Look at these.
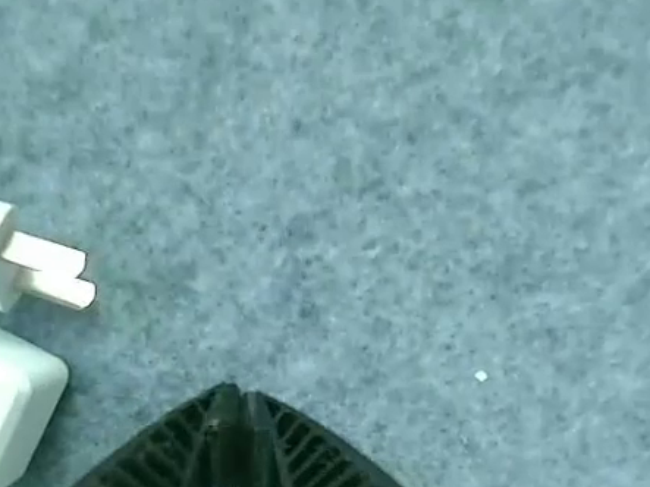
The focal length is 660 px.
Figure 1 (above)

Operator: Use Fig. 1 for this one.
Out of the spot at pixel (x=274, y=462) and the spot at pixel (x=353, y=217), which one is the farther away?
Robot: spot at pixel (x=353, y=217)
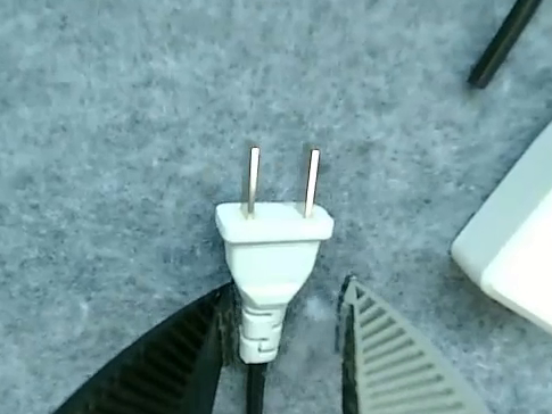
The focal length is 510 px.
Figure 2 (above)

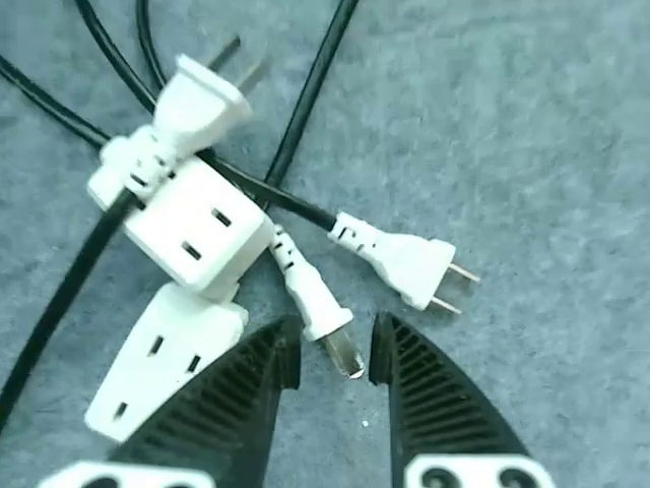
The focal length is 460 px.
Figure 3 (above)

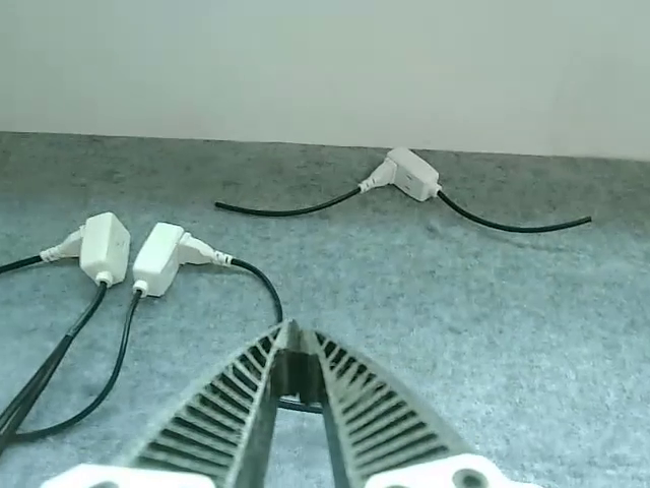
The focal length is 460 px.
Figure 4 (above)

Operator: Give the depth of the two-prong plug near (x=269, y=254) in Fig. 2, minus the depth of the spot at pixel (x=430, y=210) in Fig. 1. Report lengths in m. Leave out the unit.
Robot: -0.032
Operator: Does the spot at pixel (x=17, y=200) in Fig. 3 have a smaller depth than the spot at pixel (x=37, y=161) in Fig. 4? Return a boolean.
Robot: true
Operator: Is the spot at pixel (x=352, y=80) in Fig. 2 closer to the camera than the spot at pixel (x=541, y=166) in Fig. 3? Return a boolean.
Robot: true
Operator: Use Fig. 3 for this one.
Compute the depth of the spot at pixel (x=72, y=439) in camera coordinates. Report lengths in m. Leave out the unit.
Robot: 0.159
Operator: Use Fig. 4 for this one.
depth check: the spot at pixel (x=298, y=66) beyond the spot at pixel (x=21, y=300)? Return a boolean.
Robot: true
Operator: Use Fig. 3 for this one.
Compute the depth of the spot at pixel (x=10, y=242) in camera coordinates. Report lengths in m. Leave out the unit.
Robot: 0.159
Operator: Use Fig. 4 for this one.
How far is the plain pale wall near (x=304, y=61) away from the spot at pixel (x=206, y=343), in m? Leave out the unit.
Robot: 0.245
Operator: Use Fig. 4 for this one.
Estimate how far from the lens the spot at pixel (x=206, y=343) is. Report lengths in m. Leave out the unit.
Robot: 0.302
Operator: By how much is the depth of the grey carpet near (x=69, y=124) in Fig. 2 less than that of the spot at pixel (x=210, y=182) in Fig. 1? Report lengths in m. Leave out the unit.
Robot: 0.028
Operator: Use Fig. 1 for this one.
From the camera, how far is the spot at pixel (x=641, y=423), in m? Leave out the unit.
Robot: 0.137
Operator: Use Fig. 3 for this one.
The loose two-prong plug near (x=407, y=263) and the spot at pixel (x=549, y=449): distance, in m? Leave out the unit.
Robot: 0.091
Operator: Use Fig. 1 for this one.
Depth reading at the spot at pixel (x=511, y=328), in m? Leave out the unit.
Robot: 0.139
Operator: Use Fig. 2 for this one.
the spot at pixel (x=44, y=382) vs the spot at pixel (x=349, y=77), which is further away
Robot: spot at pixel (x=44, y=382)
